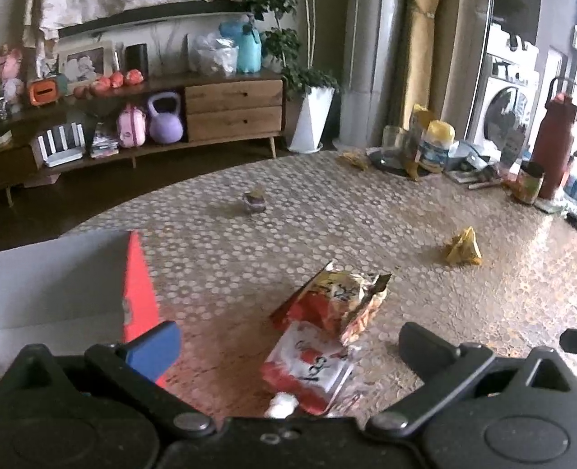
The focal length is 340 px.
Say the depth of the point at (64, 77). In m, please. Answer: 1.357 m
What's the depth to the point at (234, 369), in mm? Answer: 310 mm
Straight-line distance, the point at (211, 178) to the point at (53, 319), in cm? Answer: 39.3 cm
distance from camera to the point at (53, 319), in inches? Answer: 12.7 in
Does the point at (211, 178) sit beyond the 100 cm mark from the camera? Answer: nope
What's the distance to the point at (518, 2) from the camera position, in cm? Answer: 147.8 cm
